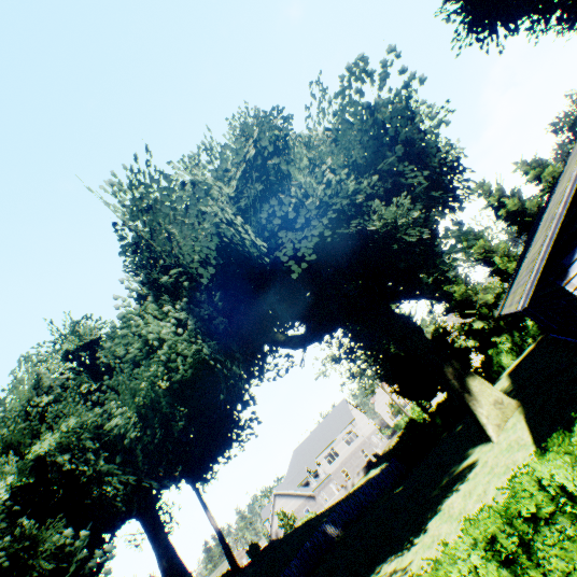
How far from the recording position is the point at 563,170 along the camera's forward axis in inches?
540

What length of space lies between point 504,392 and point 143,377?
1015 inches

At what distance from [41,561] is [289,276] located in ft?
70.2

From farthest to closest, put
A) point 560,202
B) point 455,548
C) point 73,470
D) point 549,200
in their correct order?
point 73,470
point 549,200
point 560,202
point 455,548

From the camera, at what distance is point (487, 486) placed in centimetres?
1366

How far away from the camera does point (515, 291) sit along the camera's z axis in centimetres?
1342

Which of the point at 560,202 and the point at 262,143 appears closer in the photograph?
the point at 560,202

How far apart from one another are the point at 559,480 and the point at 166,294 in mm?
18541

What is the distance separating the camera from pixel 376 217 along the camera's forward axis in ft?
49.5

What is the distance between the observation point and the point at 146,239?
11.5 meters

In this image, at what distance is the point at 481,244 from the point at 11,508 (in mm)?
42532

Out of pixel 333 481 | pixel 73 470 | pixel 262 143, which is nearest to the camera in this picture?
pixel 262 143

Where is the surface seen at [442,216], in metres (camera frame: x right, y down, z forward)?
(10.59, -5.00, 23.58)

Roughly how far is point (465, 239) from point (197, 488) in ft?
126

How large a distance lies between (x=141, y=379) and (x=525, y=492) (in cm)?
2551

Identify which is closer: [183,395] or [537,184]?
[183,395]

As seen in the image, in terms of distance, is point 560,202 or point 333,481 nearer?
point 560,202

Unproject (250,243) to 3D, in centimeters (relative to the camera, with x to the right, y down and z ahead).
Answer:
(-143, -169, 1261)

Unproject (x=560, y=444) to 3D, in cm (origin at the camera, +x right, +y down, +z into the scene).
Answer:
(473, 268, 624)

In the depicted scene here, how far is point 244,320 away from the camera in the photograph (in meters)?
20.3

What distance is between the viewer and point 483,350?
3459 cm

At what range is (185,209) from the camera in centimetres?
1470

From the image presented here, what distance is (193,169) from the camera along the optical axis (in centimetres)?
1286
